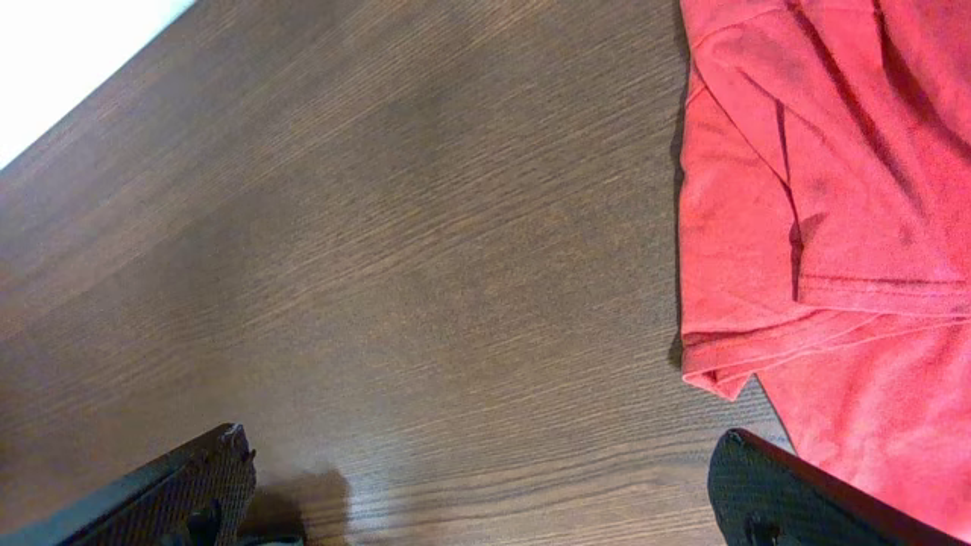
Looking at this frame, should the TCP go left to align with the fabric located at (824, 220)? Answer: No
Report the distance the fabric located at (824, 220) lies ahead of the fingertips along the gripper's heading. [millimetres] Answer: 148
